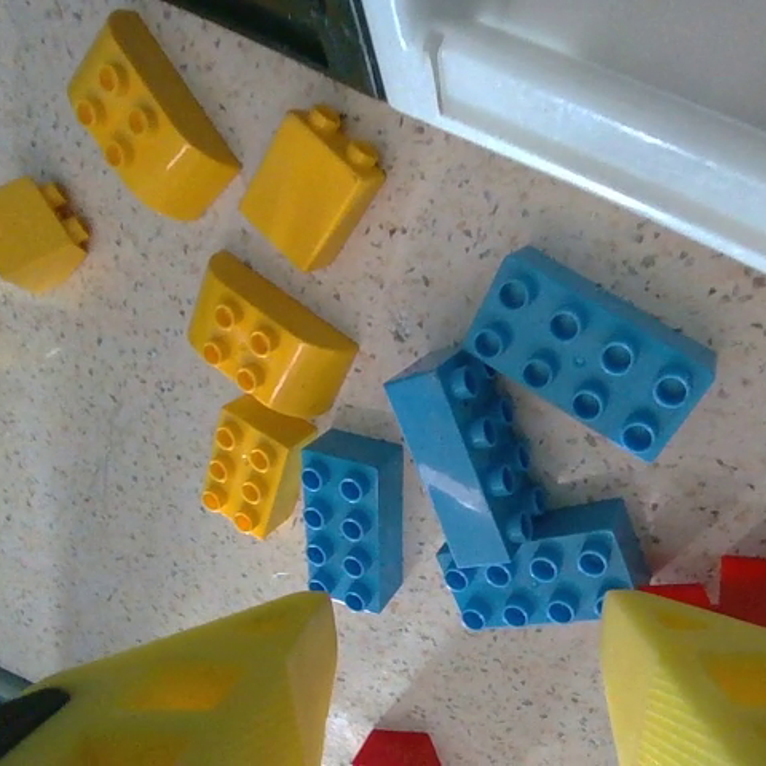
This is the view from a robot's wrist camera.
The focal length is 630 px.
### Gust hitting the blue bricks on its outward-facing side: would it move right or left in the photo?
Left

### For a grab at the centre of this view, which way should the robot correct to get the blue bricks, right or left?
Right

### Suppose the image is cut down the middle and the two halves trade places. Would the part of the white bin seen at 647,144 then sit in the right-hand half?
No

